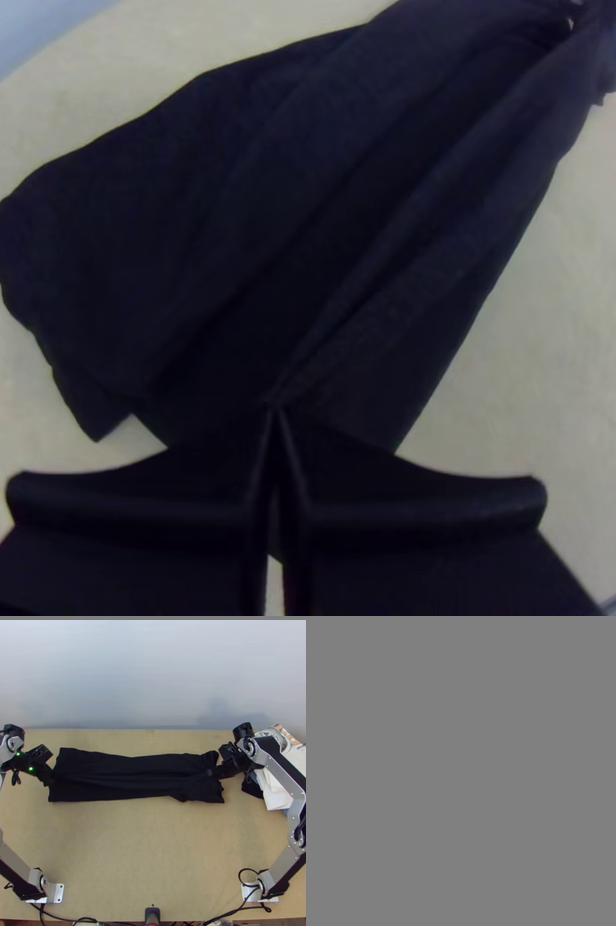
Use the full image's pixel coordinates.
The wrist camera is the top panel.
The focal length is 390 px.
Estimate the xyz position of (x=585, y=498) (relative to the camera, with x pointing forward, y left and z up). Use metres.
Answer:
(0.225, -0.223, -0.146)

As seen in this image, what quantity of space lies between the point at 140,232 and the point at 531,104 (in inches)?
11.84

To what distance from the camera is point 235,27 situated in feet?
0.77

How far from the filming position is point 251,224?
0.642 feet

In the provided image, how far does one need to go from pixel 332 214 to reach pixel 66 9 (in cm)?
29.2

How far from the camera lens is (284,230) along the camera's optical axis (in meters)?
0.20

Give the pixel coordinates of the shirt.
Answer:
(302,207)

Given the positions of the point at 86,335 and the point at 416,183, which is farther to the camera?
the point at 416,183

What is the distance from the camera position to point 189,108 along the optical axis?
0.20m

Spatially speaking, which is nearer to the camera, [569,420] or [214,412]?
[214,412]

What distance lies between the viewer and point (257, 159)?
201 millimetres

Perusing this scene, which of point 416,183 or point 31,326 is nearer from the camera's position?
point 31,326

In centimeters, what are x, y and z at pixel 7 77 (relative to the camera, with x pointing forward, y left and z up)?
(19.3, 22.0, 17.8)

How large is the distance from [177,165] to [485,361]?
21.0cm

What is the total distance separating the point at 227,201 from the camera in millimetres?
195

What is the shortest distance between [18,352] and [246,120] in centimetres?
18.2

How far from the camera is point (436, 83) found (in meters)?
0.25

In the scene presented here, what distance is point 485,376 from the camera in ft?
0.72
